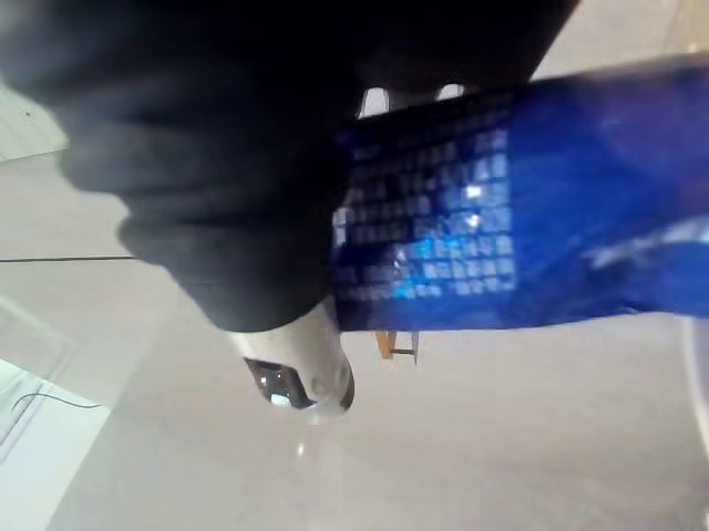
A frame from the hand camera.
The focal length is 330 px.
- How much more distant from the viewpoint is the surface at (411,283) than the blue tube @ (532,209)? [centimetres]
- 2.0 centimeters
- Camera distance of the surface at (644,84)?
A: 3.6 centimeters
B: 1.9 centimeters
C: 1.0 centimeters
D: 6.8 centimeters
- D
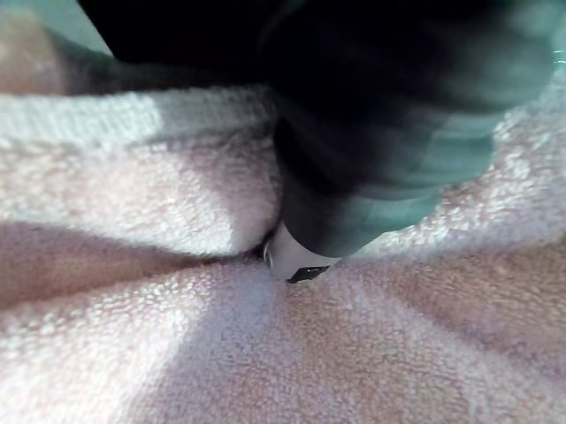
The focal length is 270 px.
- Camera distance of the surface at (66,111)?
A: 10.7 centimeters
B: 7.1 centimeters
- B
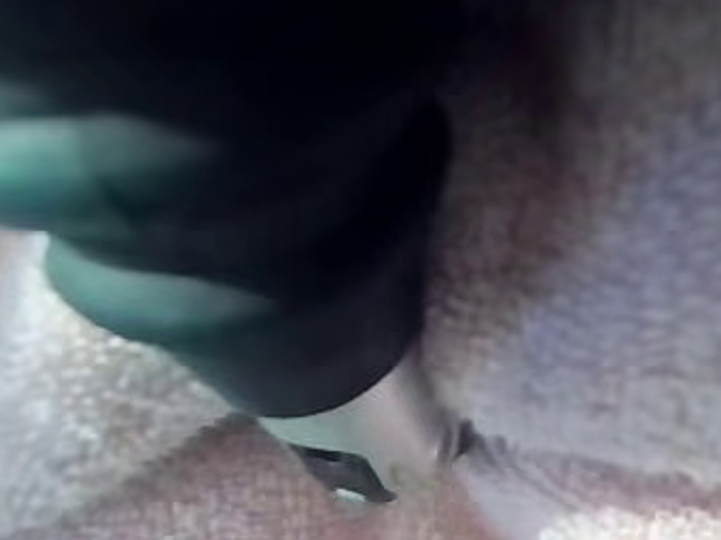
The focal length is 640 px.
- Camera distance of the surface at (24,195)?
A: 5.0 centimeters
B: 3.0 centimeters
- A
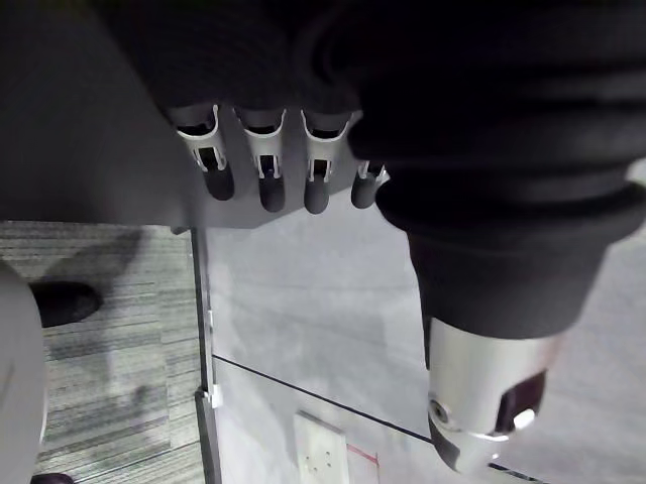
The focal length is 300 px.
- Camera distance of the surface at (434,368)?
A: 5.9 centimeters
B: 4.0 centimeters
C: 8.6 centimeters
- C
